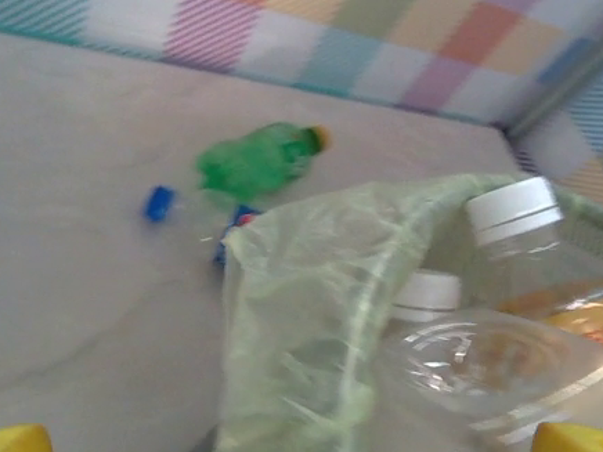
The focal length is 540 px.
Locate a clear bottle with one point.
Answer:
(487, 384)

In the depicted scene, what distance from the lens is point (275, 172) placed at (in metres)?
0.516

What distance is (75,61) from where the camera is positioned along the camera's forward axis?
0.537 meters

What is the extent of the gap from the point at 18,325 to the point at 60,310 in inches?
1.19

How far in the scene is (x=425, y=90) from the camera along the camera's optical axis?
0.799 metres

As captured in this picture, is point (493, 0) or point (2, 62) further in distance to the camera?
point (493, 0)

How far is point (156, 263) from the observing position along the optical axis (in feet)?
1.490

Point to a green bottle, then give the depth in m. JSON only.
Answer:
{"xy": [260, 161], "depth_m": 0.505}

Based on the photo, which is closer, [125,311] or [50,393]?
[50,393]

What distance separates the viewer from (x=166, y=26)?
0.587 m

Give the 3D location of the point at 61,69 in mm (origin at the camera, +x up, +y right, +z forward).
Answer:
(151, -232, 522)

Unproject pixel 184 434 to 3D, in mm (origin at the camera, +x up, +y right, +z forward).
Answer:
(-152, -85, 386)

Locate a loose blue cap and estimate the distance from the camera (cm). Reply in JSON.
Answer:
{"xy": [158, 202], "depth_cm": 45.4}

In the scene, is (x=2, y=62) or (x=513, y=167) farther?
(x=513, y=167)

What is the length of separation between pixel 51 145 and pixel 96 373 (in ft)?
0.686

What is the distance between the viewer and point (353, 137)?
68.9 cm

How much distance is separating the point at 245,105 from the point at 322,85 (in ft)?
0.490

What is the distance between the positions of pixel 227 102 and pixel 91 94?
14.9 cm

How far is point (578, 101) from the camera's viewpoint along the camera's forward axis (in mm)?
856

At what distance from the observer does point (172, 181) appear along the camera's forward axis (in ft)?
1.674
